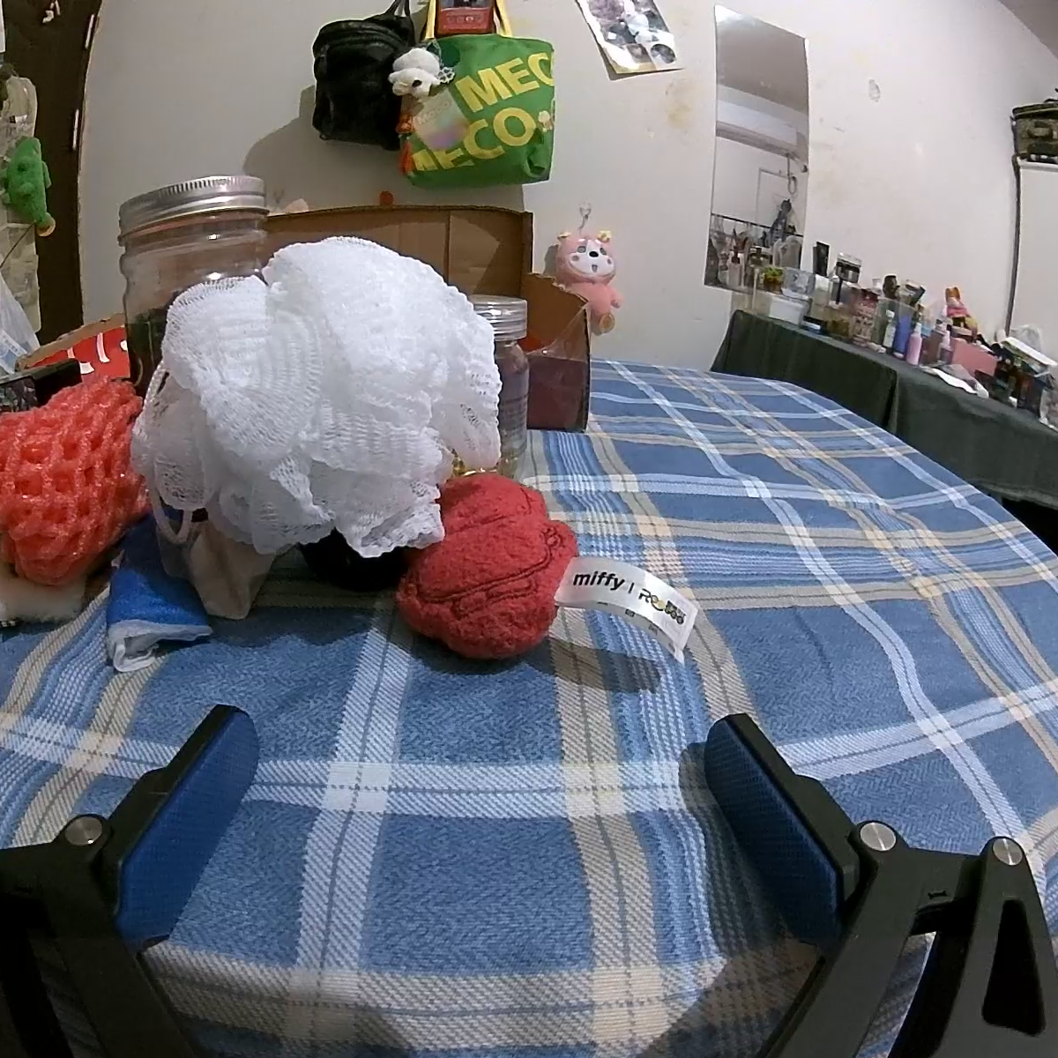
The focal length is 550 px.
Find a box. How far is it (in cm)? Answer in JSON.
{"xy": [480, 249], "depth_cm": 44.9}
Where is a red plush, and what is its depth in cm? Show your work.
Pixel: (480, 591)
Endpoints: (434, 545), (553, 597)
Size in the image = sqrt((553 - 434)^2 + (597 - 545)^2) = 130 px
True size ≈ 3.0 cm
Depth = focal length * true size / size in the image = 550 * 3.0 / 130 = 12.7 cm
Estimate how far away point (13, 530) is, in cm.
10.2
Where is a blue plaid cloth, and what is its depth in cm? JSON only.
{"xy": [475, 901], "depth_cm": 7.6}
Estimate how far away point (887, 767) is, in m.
0.09
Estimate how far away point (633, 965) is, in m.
0.07
